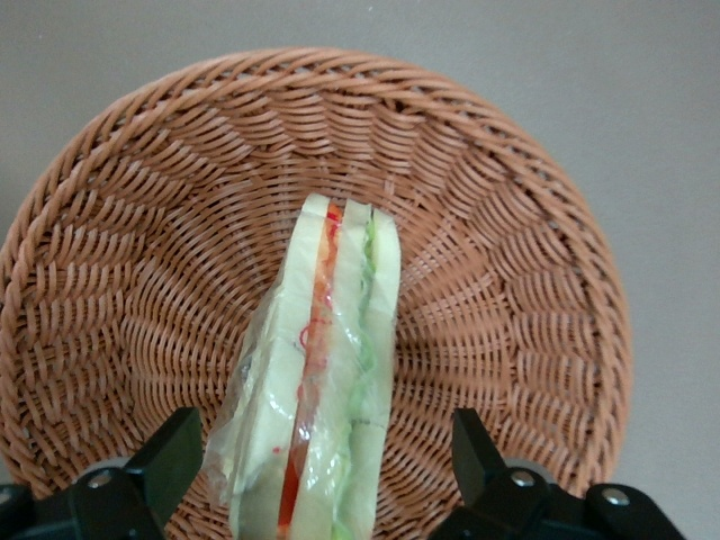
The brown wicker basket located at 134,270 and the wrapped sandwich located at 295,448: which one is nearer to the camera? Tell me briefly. The nearer one is the wrapped sandwich.
